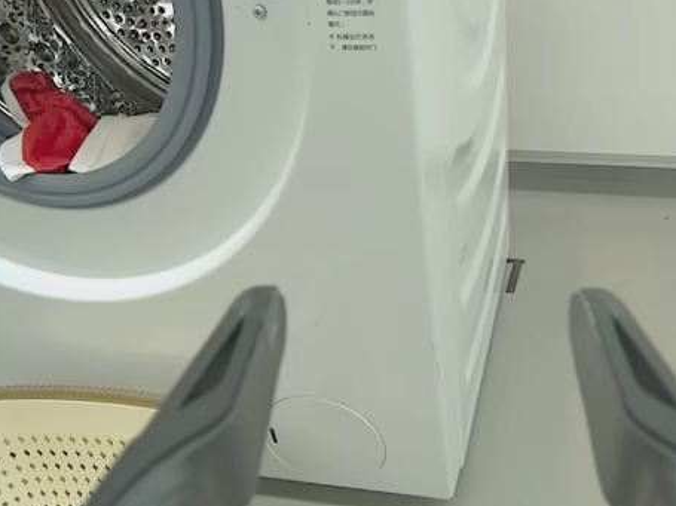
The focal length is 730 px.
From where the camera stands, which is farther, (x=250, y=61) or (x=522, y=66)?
(x=522, y=66)

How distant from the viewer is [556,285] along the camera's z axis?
36.75 inches

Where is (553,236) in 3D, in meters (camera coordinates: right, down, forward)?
(0.308, -0.026, 1.042)

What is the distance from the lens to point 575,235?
3.415 feet

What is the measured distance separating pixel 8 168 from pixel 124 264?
109mm

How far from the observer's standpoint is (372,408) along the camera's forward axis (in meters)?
0.588

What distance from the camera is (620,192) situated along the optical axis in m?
1.129

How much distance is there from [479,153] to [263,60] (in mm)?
267

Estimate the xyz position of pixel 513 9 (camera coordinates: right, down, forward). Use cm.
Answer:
(22.9, -32.0, 97.0)

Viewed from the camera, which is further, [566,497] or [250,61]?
[566,497]

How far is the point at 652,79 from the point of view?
963mm

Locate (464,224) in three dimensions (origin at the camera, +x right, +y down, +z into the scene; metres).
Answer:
(0.102, -0.024, 0.595)

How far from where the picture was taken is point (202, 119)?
512 mm

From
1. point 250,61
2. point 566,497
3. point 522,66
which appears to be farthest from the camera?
point 522,66

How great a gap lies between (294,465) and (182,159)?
0.289 meters

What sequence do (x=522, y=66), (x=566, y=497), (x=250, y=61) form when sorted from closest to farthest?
(x=250, y=61) < (x=566, y=497) < (x=522, y=66)

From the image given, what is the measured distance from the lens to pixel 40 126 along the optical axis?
612 mm

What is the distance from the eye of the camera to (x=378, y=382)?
57.0 cm

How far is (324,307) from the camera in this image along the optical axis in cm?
54.5

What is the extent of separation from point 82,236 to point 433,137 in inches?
11.55

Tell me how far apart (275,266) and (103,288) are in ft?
0.528

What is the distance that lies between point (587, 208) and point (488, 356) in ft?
1.274
